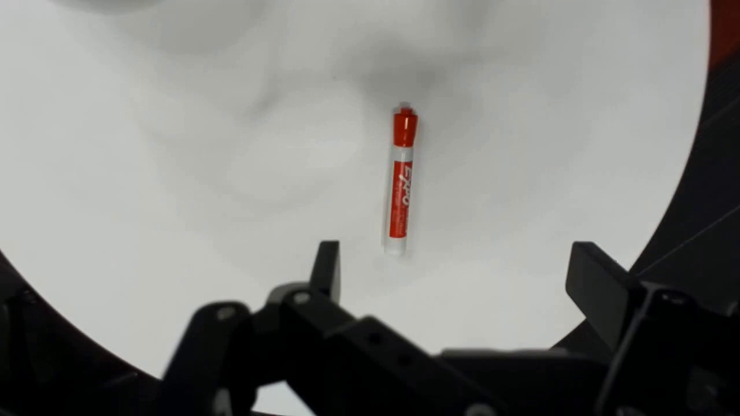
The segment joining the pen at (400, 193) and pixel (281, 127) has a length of 4.3 inches.
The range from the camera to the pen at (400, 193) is 13.3 inches.
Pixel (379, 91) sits 12.8 inches from the camera.
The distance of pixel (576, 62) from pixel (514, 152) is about 3.1 inches.
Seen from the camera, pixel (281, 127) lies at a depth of 13.2 inches.
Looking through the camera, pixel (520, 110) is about 12.9 inches away.
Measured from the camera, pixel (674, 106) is 12.9 inches away.
